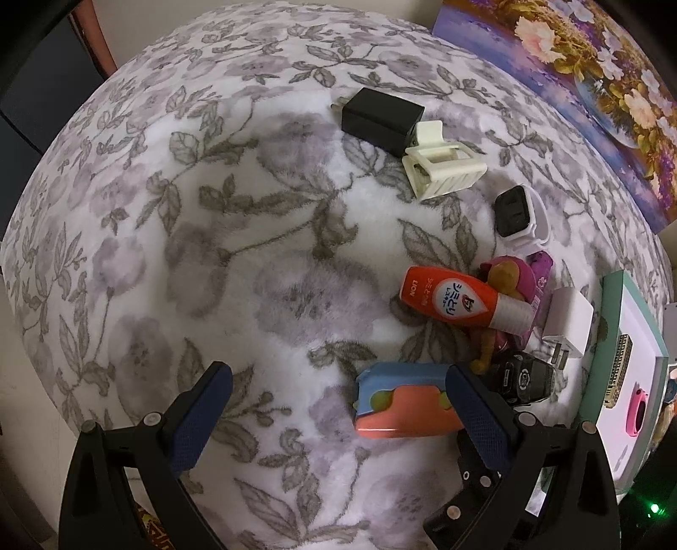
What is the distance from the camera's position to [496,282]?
4.84 inches

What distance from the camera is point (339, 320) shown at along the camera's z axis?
0.146 metres

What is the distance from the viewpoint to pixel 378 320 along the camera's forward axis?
14.8 cm

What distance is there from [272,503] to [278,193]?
204 millimetres

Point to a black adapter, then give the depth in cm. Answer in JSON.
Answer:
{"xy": [380, 120], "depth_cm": 14.7}

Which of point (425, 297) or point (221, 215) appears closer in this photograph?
point (425, 297)

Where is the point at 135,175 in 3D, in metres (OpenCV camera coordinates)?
(-0.176, -0.100, 0.158)

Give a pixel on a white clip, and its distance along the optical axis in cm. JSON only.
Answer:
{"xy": [441, 171], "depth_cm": 13.7}

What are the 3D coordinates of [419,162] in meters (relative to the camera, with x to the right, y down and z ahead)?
(0.051, -0.080, 0.142)

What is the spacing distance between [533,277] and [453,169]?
3.28 inches

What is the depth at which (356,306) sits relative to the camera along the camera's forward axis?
5.85 inches

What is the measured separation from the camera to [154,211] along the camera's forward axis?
0.153 metres

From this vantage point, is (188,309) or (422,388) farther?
(188,309)

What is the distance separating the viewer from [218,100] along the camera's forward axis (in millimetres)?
169

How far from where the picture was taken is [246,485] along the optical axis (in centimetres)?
12.2

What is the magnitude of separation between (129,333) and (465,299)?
21.1 cm

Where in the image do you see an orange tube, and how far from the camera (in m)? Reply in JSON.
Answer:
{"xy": [453, 302], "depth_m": 0.124}

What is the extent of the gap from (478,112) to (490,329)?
0.658 feet

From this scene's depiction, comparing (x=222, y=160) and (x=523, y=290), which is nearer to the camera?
(x=523, y=290)

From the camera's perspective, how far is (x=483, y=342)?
0.415 ft
